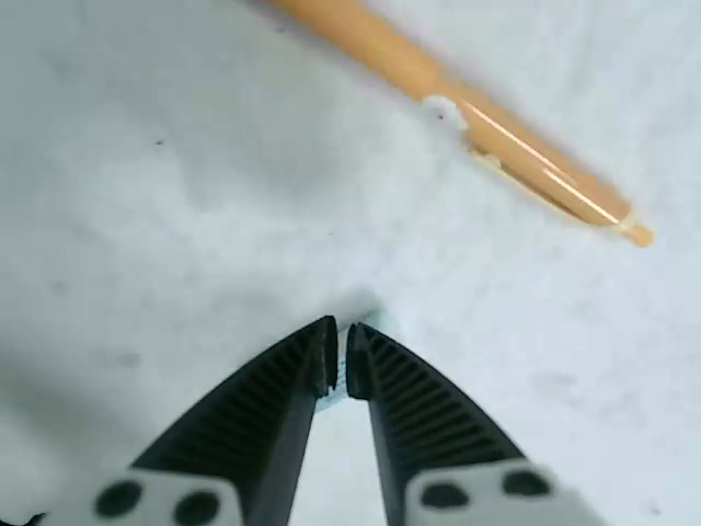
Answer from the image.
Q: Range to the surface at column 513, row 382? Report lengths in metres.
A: ~0.175m
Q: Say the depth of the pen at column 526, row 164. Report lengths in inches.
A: ~5.3in
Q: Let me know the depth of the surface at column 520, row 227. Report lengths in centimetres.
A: ~14.8cm
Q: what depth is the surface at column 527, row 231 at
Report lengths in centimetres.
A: ~14.8cm
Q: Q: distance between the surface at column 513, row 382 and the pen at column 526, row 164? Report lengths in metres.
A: ~0.080m
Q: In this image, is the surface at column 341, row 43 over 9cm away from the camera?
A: yes
